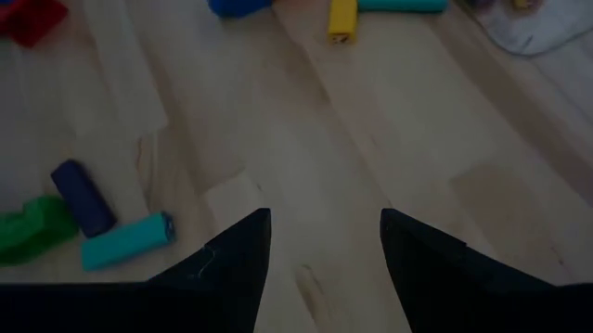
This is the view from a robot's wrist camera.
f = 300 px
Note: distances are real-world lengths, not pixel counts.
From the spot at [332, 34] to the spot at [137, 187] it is 22.3 cm.
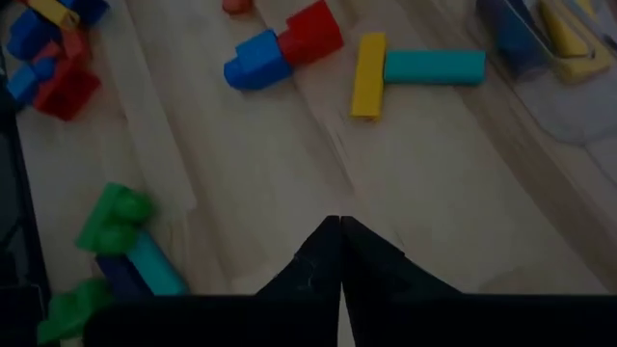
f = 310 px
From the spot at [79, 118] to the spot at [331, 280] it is 41.9 cm.
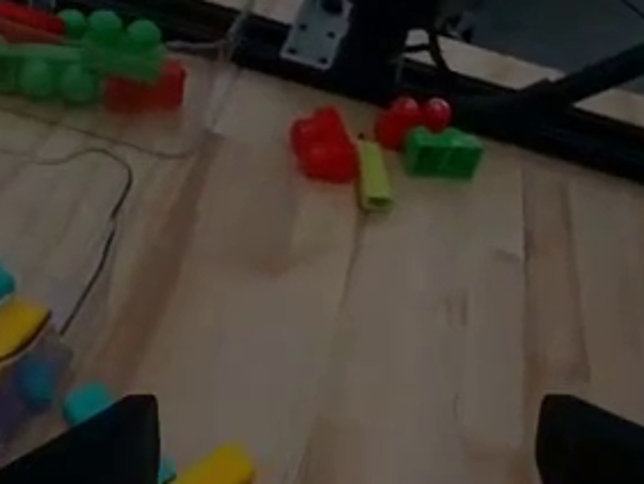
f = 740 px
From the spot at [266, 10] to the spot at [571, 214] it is 38.0 cm.
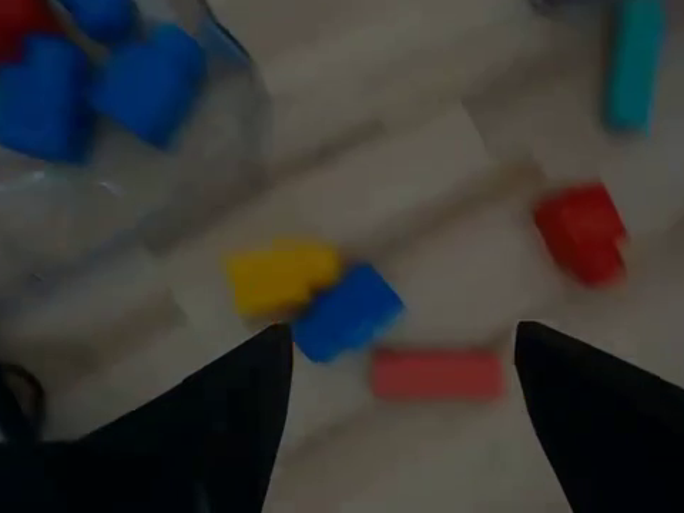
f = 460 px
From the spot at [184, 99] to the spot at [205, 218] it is 6.5 cm.
